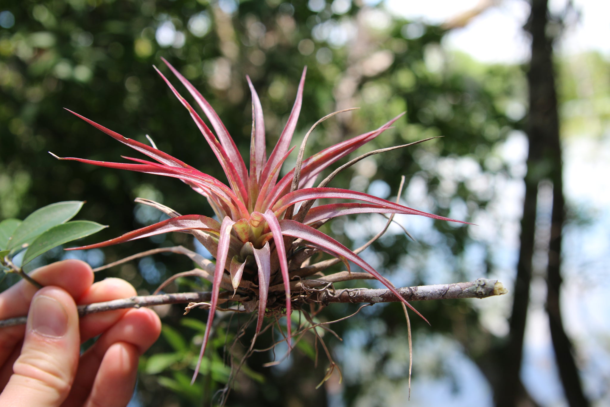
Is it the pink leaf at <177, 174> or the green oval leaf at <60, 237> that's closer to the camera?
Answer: the pink leaf
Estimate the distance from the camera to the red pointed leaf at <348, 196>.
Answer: roughly 14.7 centimeters
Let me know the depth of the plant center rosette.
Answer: roughly 16.2 centimeters
